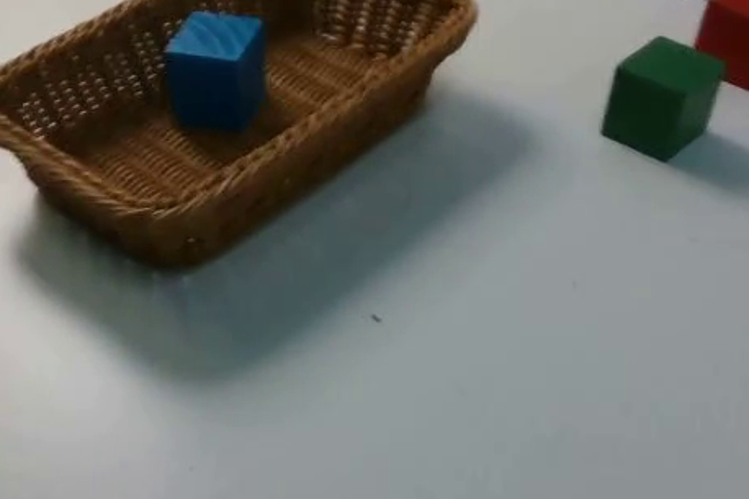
Suppose I flip the picture like a mirror. Where does the green cube at pixel column 664, row 87 land relative to the blue cube at pixel column 216, row 54: right or left? Answer: Left
From the camera's view, a person staring at the blue cube at pixel column 216, row 54 hears 'look at the green cube at pixel column 664, row 87'. Which way do they turn, left or right? Answer: Right
